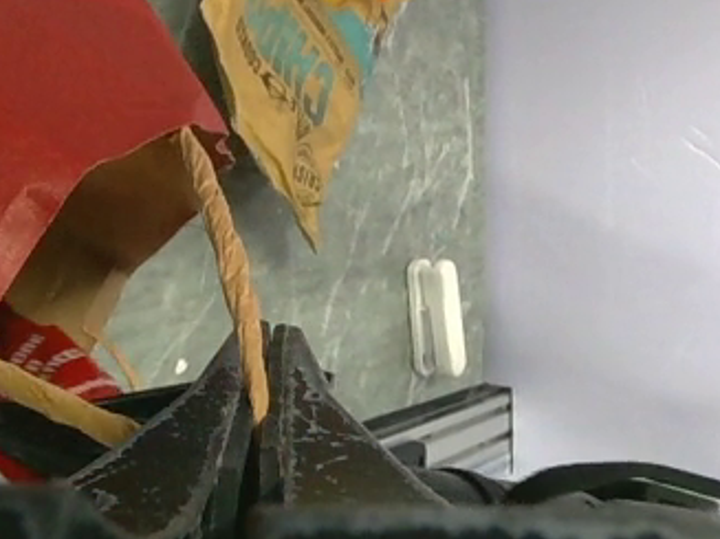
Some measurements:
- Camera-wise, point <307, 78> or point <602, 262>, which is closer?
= point <307, 78>
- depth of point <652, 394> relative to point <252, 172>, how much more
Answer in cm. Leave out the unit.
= 26.3
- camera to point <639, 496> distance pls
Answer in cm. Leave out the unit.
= 31.0
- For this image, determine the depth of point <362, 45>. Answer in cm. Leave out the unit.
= 63.5
